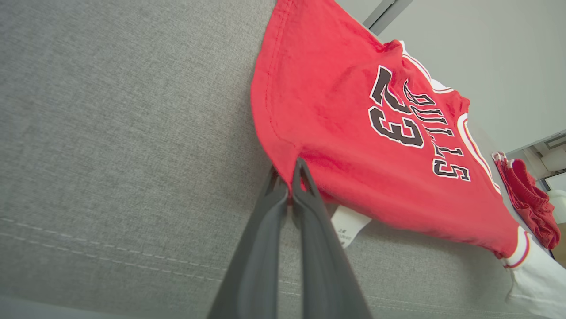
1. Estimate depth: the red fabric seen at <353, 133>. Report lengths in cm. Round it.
20 centimeters
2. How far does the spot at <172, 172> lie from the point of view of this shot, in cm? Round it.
13 centimeters
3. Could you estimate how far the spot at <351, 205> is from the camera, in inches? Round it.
5 inches
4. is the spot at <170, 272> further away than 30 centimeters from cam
Nope
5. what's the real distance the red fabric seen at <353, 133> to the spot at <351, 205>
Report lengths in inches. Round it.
3 inches
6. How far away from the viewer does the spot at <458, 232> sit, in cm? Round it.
19 centimeters
